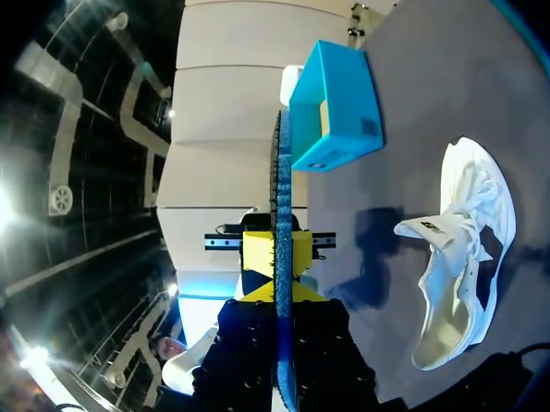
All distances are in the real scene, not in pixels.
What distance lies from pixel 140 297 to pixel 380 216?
5521 mm

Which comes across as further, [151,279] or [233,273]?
[151,279]

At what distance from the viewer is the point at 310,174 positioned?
0.902 metres

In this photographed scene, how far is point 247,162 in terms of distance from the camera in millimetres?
1772

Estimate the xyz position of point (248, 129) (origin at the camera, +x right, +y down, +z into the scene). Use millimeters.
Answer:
(-275, -767, 1847)

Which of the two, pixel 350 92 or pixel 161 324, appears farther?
pixel 161 324

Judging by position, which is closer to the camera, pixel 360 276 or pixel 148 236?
pixel 360 276

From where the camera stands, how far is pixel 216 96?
65.27 inches

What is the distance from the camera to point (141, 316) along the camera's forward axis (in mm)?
3554

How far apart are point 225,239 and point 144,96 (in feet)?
18.388

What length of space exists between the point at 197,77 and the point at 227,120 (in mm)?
598

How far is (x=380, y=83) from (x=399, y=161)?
205 millimetres

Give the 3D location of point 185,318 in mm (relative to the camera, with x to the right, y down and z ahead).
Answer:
(-979, 1193, 1679)

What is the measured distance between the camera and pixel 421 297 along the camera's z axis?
24.9 centimetres

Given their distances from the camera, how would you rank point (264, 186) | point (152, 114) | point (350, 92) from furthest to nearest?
point (152, 114) → point (264, 186) → point (350, 92)

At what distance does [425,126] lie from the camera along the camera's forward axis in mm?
246

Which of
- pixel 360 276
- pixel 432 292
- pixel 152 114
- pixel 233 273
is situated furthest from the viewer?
pixel 152 114

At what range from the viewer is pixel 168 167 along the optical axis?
1.663 metres

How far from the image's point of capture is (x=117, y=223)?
3364 millimetres

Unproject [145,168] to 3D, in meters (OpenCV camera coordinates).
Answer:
(-3.521, -1.025, 4.381)

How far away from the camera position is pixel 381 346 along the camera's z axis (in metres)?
0.324

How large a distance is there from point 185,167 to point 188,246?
0.757 m

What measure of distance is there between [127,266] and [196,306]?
3275mm
